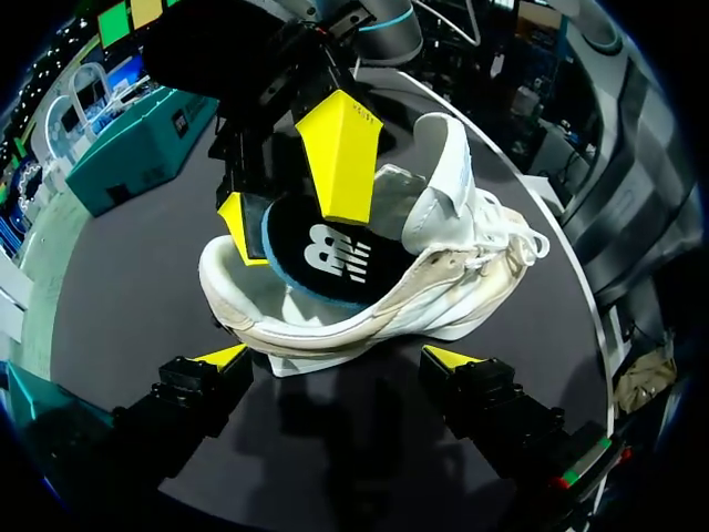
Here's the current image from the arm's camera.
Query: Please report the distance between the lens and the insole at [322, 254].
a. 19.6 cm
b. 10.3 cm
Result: b
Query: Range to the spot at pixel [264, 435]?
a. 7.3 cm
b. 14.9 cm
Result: b
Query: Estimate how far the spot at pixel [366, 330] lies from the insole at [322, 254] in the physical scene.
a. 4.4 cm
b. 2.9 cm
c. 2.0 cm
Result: a
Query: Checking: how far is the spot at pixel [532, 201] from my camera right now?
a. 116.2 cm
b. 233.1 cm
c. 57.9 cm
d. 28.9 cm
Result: d
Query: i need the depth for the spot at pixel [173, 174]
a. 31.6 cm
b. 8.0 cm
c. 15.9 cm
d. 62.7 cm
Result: a
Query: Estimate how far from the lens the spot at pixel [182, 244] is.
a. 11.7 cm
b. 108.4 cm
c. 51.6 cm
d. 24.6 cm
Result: d
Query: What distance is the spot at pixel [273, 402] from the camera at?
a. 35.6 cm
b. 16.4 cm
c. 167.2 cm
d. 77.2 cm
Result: b
